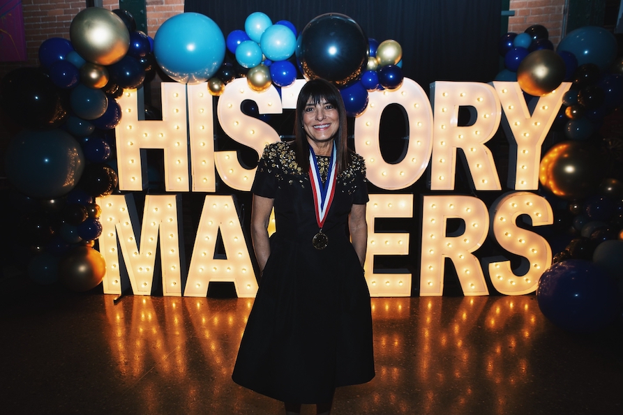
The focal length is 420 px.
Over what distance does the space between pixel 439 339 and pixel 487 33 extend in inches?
125

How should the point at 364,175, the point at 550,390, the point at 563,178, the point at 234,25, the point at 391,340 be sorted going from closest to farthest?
the point at 364,175
the point at 550,390
the point at 391,340
the point at 563,178
the point at 234,25

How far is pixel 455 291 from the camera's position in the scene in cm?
391

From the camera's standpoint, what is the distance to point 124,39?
329cm

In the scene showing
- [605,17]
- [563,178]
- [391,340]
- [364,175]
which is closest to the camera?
[364,175]

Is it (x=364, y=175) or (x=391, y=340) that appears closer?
(x=364, y=175)

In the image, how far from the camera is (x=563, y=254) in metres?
3.51

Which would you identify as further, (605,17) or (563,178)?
(605,17)

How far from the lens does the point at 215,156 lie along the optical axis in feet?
12.1

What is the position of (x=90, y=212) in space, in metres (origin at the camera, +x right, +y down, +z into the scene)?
(-1.92, 0.04, 3.65)

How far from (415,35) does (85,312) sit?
405 cm

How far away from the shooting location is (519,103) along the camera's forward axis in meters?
3.69

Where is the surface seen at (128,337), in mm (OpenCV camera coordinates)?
(-1329, 940, 3043)

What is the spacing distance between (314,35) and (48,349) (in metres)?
2.90

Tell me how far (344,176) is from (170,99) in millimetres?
2451

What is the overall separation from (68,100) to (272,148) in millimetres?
2459

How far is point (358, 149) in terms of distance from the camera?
3.68m

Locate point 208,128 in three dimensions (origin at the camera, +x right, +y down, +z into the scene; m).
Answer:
(-0.90, -0.69, 3.68)

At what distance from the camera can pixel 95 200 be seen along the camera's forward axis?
12.2 ft

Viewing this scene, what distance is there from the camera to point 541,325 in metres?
3.24

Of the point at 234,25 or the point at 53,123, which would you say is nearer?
the point at 53,123

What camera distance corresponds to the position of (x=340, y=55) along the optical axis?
306 cm

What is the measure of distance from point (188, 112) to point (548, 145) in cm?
389
